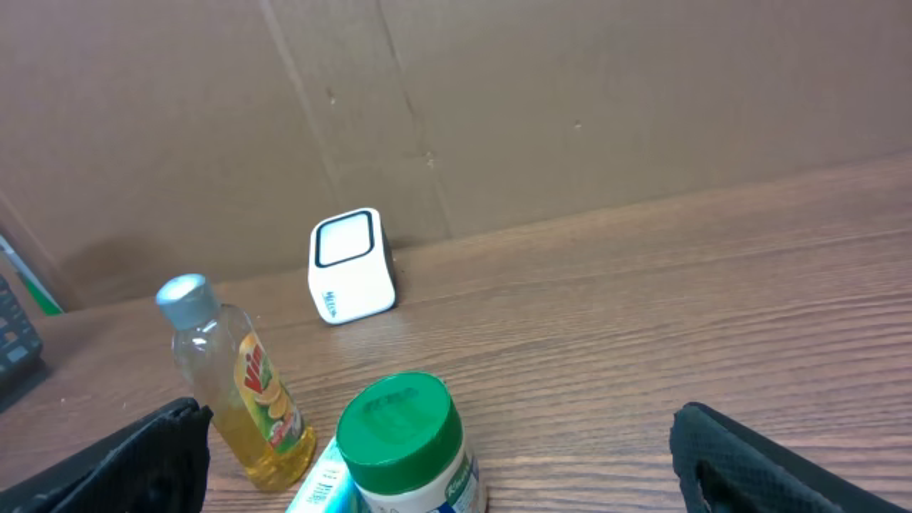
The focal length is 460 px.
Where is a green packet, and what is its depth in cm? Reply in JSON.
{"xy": [331, 492], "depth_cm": 26.1}
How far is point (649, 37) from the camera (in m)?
0.506
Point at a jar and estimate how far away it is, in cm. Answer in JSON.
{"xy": [401, 435], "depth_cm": 23.7}
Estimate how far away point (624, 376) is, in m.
0.339
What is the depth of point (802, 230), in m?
0.439
